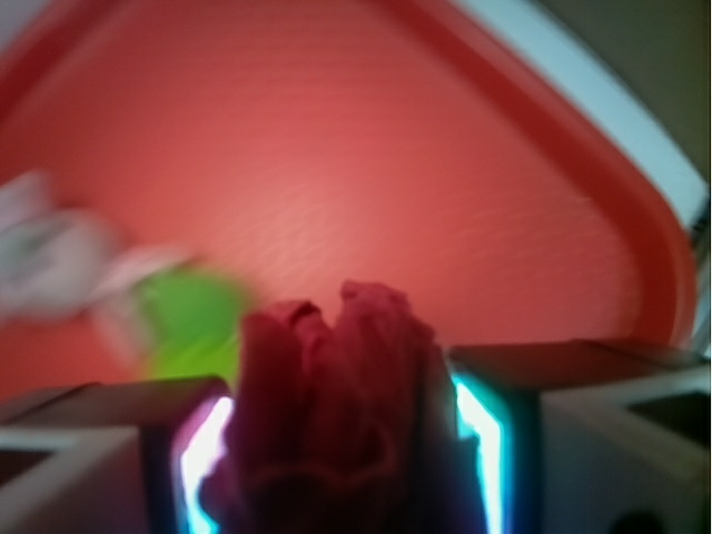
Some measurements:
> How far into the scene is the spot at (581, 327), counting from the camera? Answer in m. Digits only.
0.146
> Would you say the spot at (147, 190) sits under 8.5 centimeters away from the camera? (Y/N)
N
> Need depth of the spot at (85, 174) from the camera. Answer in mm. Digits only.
149
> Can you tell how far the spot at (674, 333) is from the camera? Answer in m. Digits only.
0.130
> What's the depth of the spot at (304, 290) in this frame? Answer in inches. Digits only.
5.7
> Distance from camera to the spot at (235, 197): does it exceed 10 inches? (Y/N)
N
